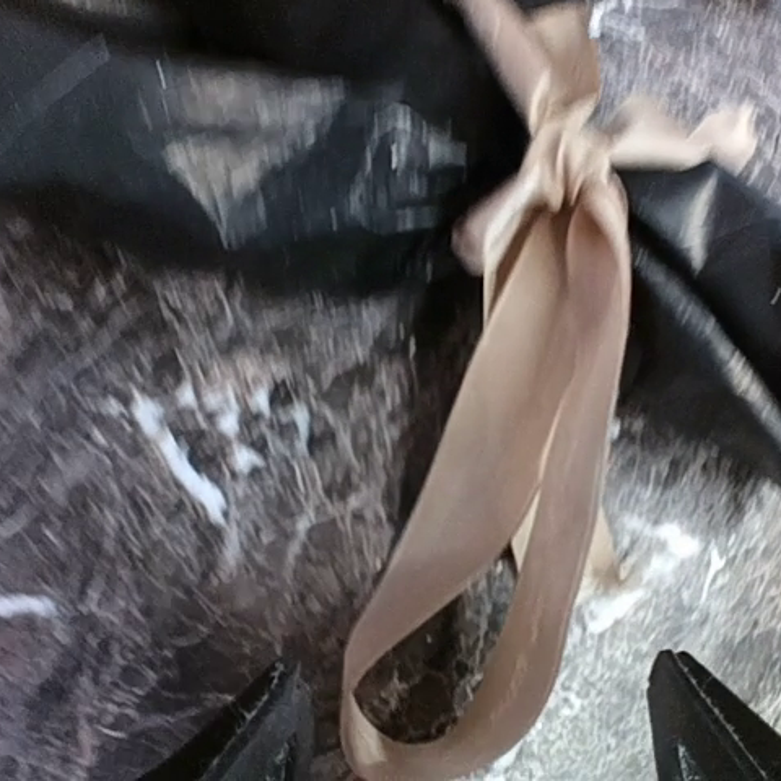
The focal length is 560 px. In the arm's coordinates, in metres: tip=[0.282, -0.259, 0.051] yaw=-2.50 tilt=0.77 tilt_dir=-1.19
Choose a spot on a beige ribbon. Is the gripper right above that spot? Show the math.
Beige ribbon: at (518, 471)
Spot straight below the gripper: (444, 657)
Gap right in the image ~ 0.012 m
Gap up in the image ~ 0.044 m
Image right, in the arm's axes = (cos(yaw), sin(yaw)) = (cos(-2.50), sin(-2.50)) = (-0.801, -0.598)
Image up, in the arm's axes = (-sin(yaw), cos(yaw)) = (0.598, -0.801)
Move = gap right * image right + gap up * image up = 0.012 * (-0.801, -0.598) + 0.044 * (0.598, -0.801) = (0.017, -0.042) m
Target = tip + move = (0.282, -0.259) + (0.017, -0.042) = (0.299, -0.301) m
Distance to move = sqrt(0.017**2 + (-0.042)**2) = 0.045 m
Lined up (within 0.02 m)? 0.045 >= 0.02, so no
